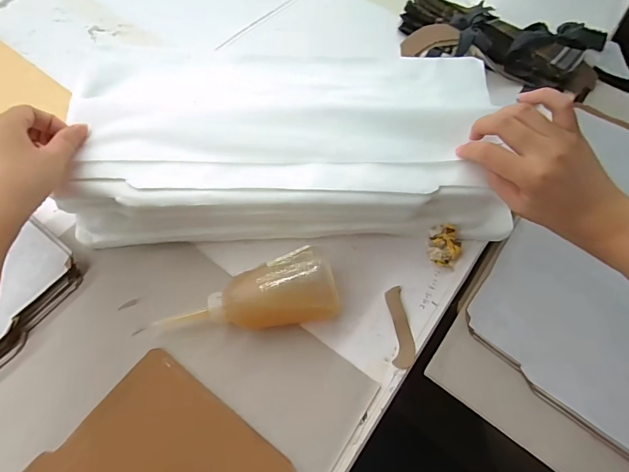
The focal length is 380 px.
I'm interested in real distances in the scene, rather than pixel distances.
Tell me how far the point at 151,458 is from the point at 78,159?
279 mm

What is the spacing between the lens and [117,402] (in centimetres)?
36.2

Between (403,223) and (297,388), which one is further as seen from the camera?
(403,223)

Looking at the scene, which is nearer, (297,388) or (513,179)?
(513,179)

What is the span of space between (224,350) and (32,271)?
0.681 ft

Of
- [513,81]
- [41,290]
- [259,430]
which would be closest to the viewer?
[259,430]

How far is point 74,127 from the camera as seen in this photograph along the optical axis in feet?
1.20

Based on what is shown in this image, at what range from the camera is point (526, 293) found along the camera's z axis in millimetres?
416

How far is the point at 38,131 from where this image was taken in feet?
1.20

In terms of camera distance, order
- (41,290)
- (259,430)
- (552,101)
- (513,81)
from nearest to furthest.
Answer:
(552,101), (259,430), (41,290), (513,81)

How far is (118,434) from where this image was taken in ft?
1.16

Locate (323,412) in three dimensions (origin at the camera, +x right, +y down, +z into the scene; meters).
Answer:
(0.008, 0.157, 0.351)

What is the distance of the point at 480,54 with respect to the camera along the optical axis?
508mm

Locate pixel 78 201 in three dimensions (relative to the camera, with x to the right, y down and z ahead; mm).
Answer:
(-224, -33, 371)

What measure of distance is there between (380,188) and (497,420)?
25.7 centimetres

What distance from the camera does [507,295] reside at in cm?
41.3

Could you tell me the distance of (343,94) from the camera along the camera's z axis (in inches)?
16.37

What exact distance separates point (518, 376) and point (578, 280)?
12.8cm

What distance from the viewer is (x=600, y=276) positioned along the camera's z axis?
1.340ft

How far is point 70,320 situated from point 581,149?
0.49 meters

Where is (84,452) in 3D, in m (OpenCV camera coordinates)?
(-0.196, 0.185, 0.344)

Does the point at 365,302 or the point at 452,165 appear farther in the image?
the point at 365,302

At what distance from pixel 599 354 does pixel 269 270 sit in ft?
1.16
